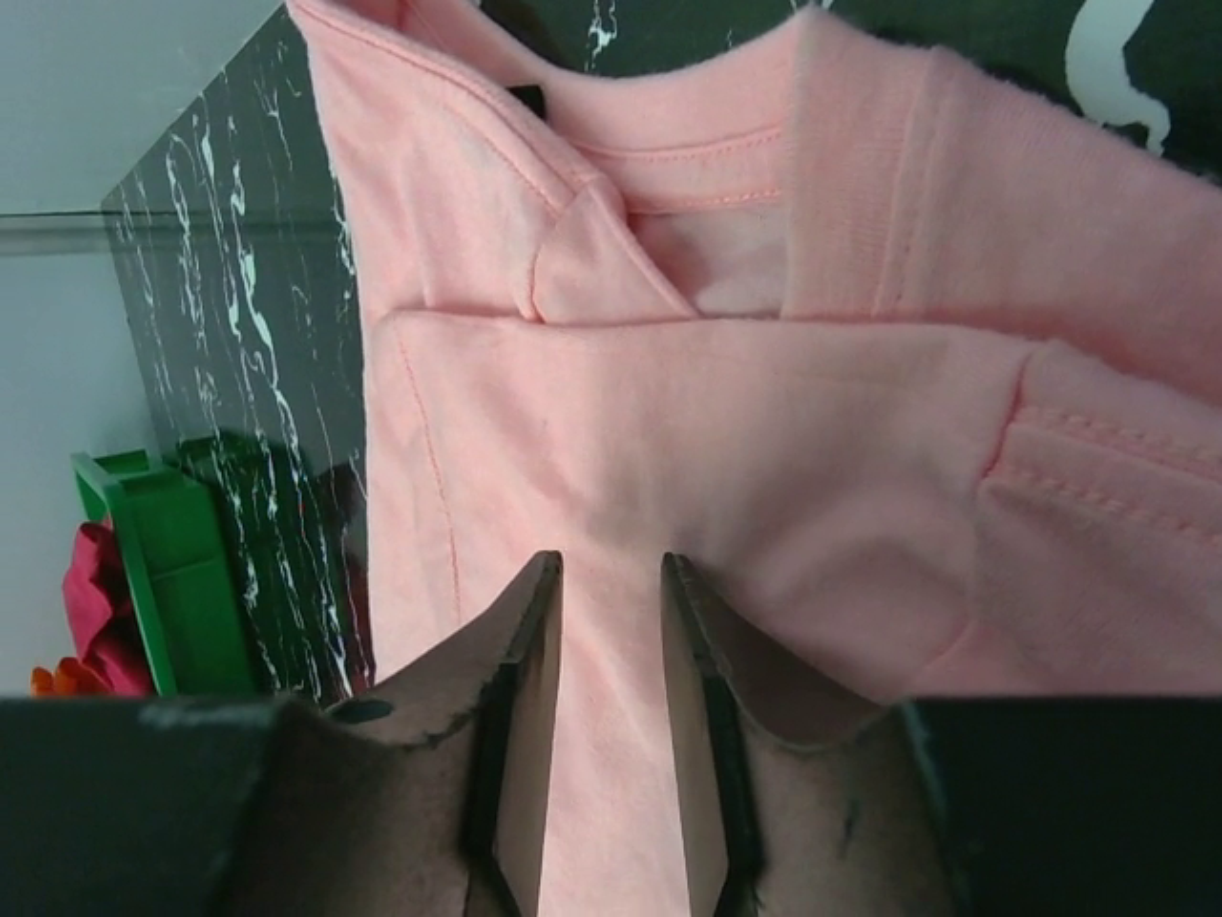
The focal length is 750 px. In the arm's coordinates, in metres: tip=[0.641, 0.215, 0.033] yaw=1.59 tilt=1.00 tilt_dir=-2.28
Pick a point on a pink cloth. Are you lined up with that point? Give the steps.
Pink cloth: pixel (812, 314)
Where the gripper would land, going straight down: (628, 557)
Offset right in the picture ≈ 0.041 m
Offset up in the picture ≈ 0.050 m
Picture right, in the arm's axes = (cos(yaw), sin(yaw)) = (cos(1.59), sin(1.59)) = (-0.019, 1.000)
Picture up, in the arm's axes = (-sin(yaw), cos(yaw)) = (-1.000, -0.019)
Move = offset right * picture right + offset up * picture up = 0.041 * (-0.019, 1.000) + 0.050 * (-1.000, -0.019) = (-0.051, 0.040) m
New position = tip + move = (0.641, 0.215) + (-0.051, 0.040) = (0.590, 0.255) m
Length of the move = sqrt((-0.051)^2 + 0.040^2) = 0.065 m
Lined up (within 0.02 m)? 0.065 >= 0.02, so no
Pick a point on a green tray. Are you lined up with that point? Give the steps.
Green tray: pixel (163, 516)
Where the gripper would land, going straight down: (628, 557)
Offset right in the picture ≈ -0.436 m
Offset up in the picture ≈ -0.102 m, ignoring height (the point only appears above the landing spot because of the viewpoint)
Picture right, in the arm's axes = (cos(yaw), sin(yaw)) = (cos(1.59), sin(1.59)) = (-0.019, 1.000)
Picture up, in the arm's axes = (-sin(yaw), cos(yaw)) = (-1.000, -0.019)
Move = offset right * picture right + offset up * picture up = -0.436 * (-0.019, 1.000) + (-0.102) * (-1.000, -0.019) = (0.110, -0.434) m
New position = tip + move = (0.641, 0.215) + (0.110, -0.434) = (0.751, -0.219) m
Length of the move = sqrt(0.110^2 + (-0.434)^2) = 0.448 m
Lined up (within 0.02 m)? 0.448 >= 0.02, so no
